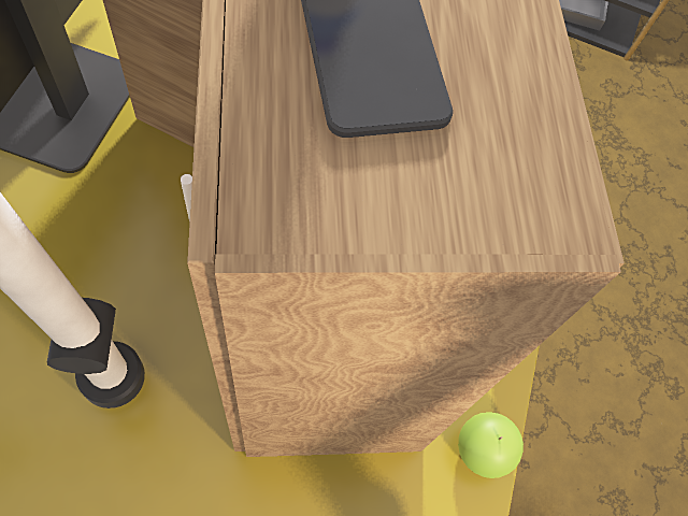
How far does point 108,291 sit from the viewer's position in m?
0.94

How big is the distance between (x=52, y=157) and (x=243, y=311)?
0.73m

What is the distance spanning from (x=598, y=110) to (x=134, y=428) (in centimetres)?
175.2

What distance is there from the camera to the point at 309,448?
0.83m

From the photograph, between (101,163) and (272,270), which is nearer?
(272,270)

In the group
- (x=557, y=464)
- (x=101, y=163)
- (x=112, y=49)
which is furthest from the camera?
(x=557, y=464)

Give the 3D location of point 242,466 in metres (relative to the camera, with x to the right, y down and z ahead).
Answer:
(-0.127, 0.260, 0.853)

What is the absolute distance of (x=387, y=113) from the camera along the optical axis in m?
0.40

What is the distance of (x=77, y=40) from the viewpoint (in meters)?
1.12

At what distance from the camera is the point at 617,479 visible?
1607 millimetres

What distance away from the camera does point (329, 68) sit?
41.4 cm

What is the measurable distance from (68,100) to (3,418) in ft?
1.51

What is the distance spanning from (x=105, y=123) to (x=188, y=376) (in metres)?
0.42

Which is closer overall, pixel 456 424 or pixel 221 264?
pixel 221 264

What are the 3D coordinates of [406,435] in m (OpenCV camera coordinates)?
(0.072, 0.204, 0.783)

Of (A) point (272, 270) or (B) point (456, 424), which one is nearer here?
(A) point (272, 270)

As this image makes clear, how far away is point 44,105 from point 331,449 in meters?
0.68

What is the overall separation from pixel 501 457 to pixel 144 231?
1.882 feet

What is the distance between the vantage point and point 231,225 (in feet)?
1.22

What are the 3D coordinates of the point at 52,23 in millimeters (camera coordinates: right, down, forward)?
(-387, -311, 903)

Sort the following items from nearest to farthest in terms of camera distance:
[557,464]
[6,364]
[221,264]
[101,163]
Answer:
[221,264], [6,364], [101,163], [557,464]

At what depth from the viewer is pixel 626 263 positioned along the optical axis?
6.125 ft

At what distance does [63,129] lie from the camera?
1.03m
